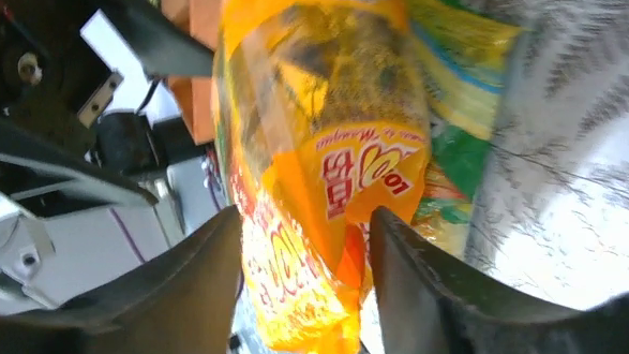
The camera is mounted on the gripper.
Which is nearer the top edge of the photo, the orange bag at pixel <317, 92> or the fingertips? the orange bag at pixel <317, 92>
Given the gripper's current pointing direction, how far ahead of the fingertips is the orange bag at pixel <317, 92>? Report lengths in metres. 0.034
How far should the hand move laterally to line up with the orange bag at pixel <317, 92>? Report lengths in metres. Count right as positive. 0.004
